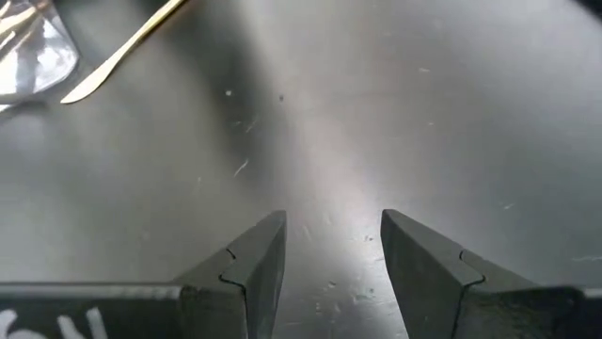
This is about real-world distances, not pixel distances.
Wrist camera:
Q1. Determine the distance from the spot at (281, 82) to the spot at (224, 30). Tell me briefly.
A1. roughly 8.8 centimeters

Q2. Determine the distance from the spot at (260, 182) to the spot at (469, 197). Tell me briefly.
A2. roughly 14.3 centimeters

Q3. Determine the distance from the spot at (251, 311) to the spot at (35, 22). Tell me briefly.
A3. roughly 40.6 centimeters

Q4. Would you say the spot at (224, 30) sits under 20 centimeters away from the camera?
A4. no

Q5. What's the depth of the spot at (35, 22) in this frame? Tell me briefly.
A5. Around 31.2 centimeters.

